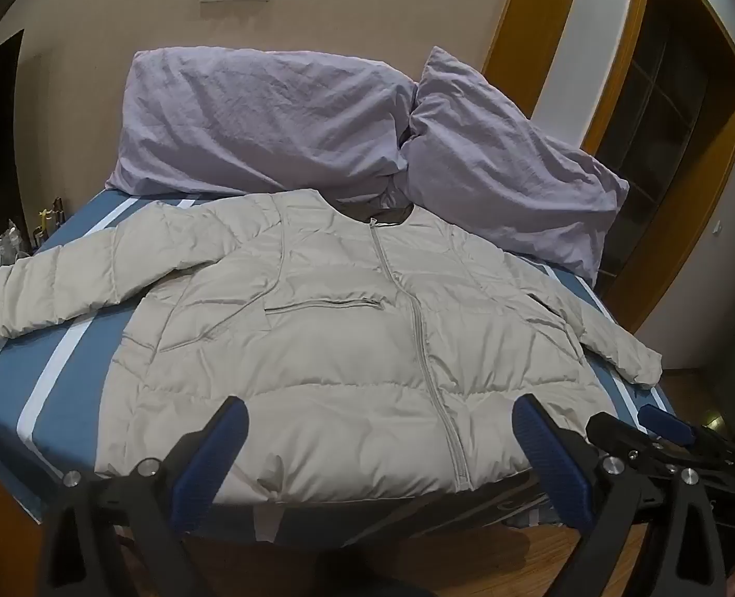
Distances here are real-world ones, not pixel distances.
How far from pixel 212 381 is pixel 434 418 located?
7.34 inches

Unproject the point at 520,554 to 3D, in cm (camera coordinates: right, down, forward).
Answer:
(52.3, 88.4, 74.5)

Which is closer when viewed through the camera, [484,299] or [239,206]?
[484,299]

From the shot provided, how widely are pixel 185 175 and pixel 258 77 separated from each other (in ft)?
0.755

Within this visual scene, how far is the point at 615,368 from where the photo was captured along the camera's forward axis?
42.7 centimetres

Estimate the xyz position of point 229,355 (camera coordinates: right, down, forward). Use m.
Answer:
(-0.118, 0.048, 0.254)

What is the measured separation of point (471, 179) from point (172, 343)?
0.577 metres

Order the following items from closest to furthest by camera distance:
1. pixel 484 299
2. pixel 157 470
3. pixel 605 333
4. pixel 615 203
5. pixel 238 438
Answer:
pixel 157 470
pixel 238 438
pixel 484 299
pixel 605 333
pixel 615 203

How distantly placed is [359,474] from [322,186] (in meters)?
0.528

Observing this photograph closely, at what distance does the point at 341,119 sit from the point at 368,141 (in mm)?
72

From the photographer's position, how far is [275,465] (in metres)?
0.172

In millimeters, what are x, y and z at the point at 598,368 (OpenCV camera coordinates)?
(389, 115, 427)

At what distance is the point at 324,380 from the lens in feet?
0.819

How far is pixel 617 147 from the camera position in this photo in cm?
94.3

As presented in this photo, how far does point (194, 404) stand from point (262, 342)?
0.080 meters

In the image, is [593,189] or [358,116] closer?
[358,116]

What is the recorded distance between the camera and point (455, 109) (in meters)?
0.552

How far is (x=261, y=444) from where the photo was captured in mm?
179

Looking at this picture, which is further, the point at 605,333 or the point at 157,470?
the point at 605,333

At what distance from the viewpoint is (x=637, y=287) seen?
1.280m

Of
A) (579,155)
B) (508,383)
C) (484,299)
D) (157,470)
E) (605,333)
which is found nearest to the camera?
(157,470)

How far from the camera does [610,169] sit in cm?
101.5

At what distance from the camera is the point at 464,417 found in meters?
0.263
